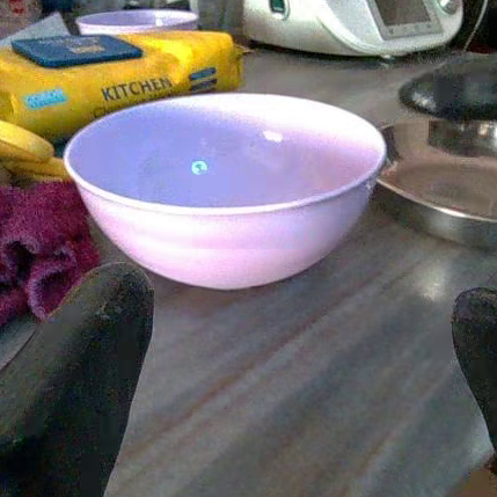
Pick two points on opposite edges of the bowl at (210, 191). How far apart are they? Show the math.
Physical size ~ 11.1 cm
Edges: (79, 191), (371, 191)
Size in pixels = 371 - 79 = 292 px
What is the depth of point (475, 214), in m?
0.23
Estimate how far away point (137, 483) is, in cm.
14.2
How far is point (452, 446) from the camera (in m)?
0.15
